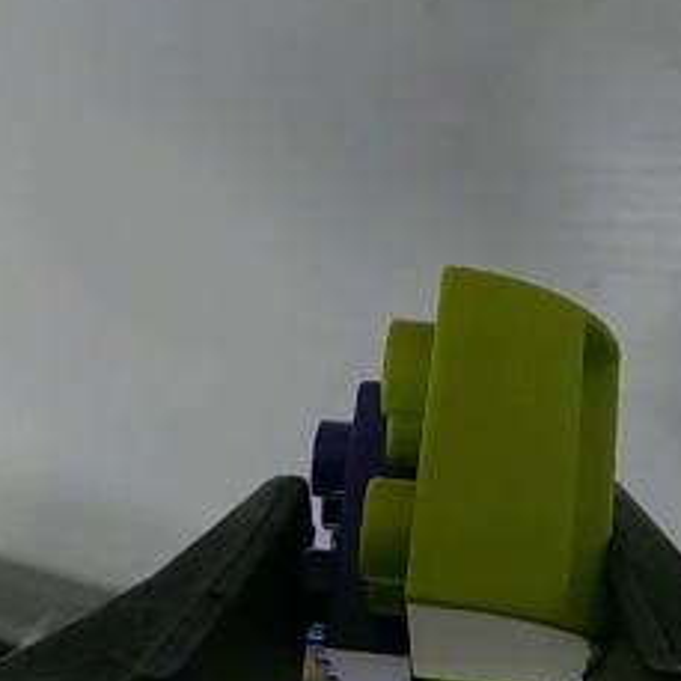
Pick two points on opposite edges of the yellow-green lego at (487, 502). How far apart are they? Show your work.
Real span ~ 2.3 cm
Edge pixels: (368, 491), (611, 514)
Apparent span = sqrt((611 - 368)**2 + (514 - 491)**2) = 244 px
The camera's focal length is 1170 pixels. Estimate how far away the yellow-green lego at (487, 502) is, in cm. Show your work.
Depth = focal length * real span / apparent span = 1170 * 2.3 / 244 = 11.0 cm
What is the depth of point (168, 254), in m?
0.304
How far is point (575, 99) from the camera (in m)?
0.214
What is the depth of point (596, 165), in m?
0.219
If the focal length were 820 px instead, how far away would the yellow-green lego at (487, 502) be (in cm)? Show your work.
Depth = focal length * real span / apparent span = 820 * 2.3 / 244 = 7.7 cm
